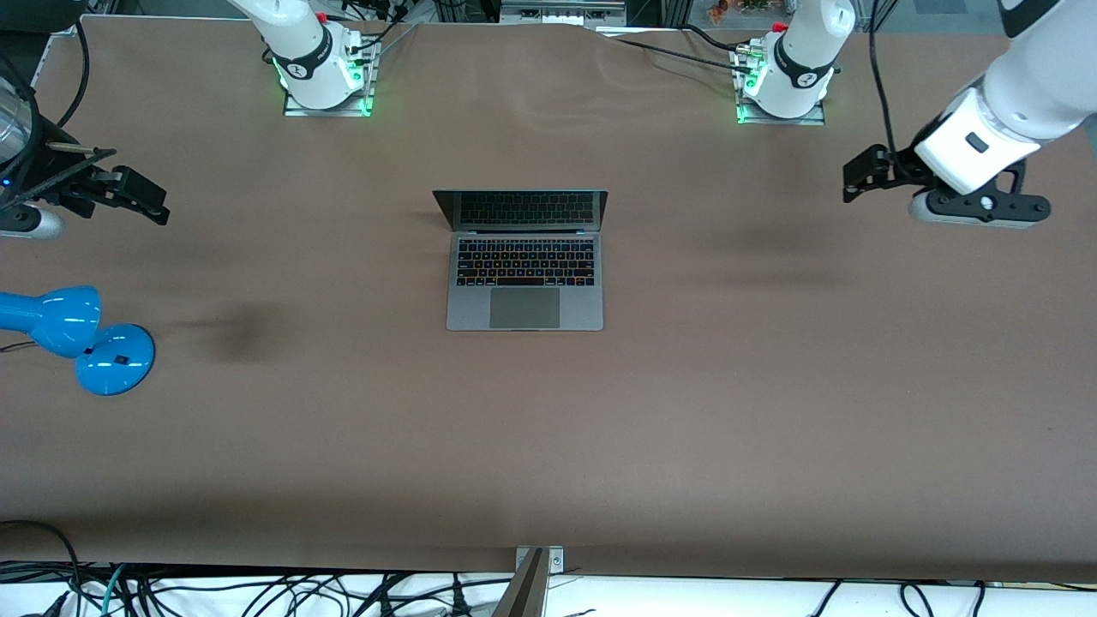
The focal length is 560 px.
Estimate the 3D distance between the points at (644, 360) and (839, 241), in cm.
48.6
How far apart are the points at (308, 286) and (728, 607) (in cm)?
97.6
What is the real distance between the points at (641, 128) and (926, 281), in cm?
66.2
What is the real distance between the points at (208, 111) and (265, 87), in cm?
13.5
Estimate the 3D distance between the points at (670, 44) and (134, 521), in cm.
145.2
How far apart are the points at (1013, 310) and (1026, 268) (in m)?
0.101
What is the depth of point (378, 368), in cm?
106.8
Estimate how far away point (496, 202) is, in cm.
115.2
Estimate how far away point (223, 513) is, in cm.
98.3
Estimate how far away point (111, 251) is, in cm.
114.5
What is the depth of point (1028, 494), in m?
0.997
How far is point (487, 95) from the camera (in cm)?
125.4
